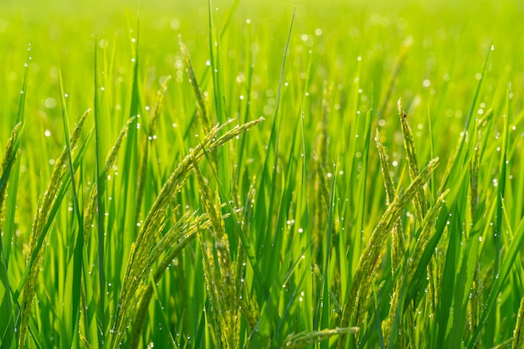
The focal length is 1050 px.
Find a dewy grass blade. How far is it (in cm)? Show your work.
Position in the image: (79, 223)
Endpoints: (59, 69), (74, 338)
Apparent span = √((74 − 59)² + (338 − 69)²) = 269 px
Real span ≈ 24.4 cm
Distance from the camera = focal length × real span ÷ apparent span = 1050 × 24.4 ÷ 269 = 95.2 cm
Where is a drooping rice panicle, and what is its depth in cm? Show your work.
Position in the image: (159, 218)
Endpoints: (110, 346), (229, 121)
Apparent span = √((229 − 110)² + (346 − 121)²) = 255 px
Real span ≈ 20.4 cm
Distance from the camera = focal length × real span ÷ apparent span = 1050 × 20.4 ÷ 255 = 84.0 cm
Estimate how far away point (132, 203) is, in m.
1.10
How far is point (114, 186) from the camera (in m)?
1.11
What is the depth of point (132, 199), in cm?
110.5
